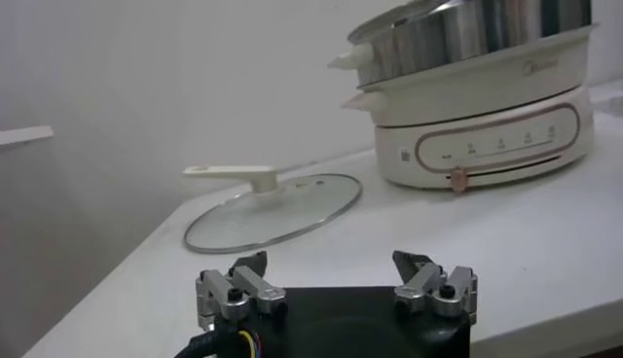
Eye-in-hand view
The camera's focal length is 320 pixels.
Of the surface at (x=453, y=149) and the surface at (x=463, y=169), the surface at (x=463, y=169) is lower.
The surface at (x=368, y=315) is 7.7 centimetres above the table.
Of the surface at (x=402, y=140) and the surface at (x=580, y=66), the surface at (x=402, y=140) is lower.
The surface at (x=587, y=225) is 0.0 centimetres above the table.
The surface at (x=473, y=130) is 7.6 centimetres above the table.
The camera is 16.1 centimetres above the table.
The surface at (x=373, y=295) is 7.5 centimetres above the table.
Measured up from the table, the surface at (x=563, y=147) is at 3.4 centimetres.
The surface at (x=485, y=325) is 0.0 centimetres above the table.
